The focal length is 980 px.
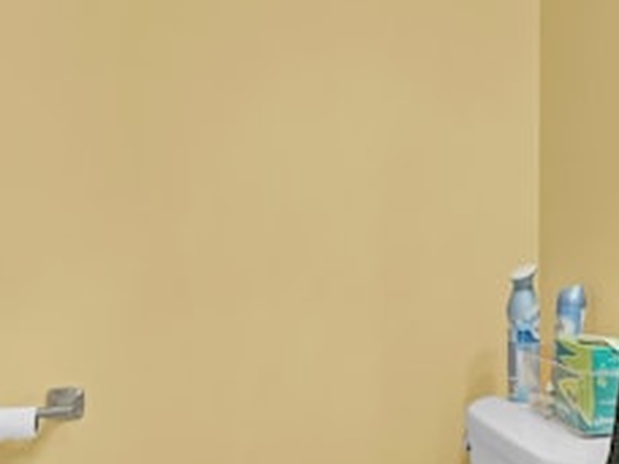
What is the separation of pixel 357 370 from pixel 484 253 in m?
0.34

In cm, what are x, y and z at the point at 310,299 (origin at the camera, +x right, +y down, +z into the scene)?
(1, 13, 184)

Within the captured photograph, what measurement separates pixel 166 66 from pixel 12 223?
0.39 m

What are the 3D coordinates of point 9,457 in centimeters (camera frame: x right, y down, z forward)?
(-52, 40, 176)

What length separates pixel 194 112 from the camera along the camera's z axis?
181cm

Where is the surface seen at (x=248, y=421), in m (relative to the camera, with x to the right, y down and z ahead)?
(-0.11, 0.35, 1.82)

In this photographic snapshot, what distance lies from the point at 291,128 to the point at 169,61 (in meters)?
0.25

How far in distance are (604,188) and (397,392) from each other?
0.55 metres

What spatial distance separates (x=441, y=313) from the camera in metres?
1.88

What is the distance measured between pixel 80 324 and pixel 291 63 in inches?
23.8

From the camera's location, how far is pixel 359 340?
1.85m

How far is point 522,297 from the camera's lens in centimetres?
169

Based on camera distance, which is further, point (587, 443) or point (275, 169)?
point (275, 169)

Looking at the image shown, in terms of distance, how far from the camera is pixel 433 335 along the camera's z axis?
188cm

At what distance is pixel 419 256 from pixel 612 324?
0.42 metres

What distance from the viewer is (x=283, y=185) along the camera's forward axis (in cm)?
183

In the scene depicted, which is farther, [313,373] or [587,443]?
[313,373]

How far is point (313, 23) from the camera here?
1.85 metres

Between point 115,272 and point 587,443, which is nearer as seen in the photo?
point 587,443

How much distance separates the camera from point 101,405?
1.78 metres

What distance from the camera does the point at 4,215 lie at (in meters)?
1.76
